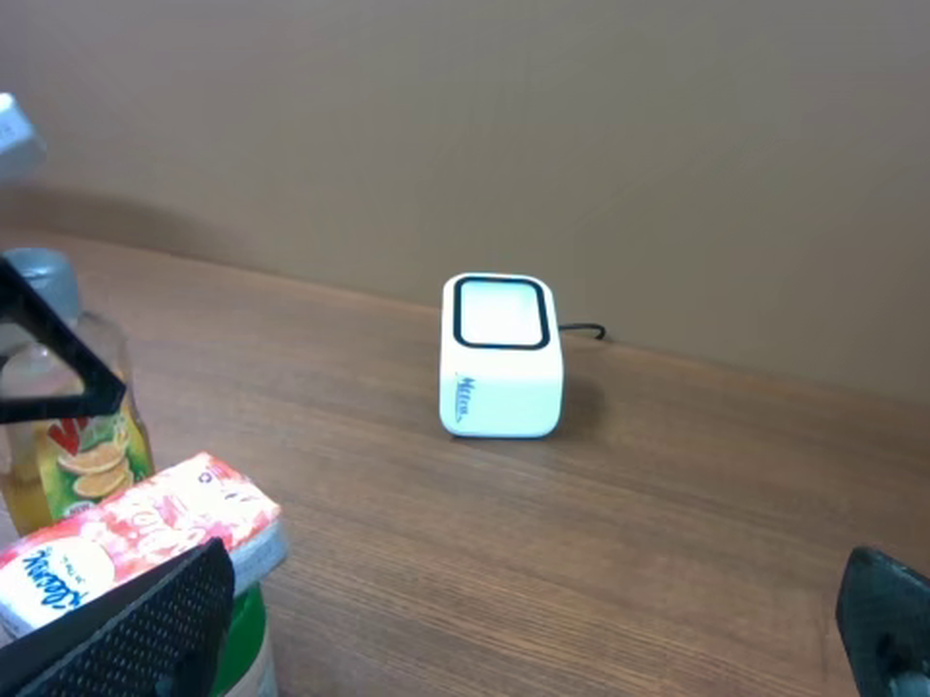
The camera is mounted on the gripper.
Horizontally, the yellow bottle @ (66, 461) is offset from the gripper to the left.
Ignoring sideways offset, the yellow bottle @ (66, 461) is ahead of the fingertips along the tool axis by fifteen centimetres.
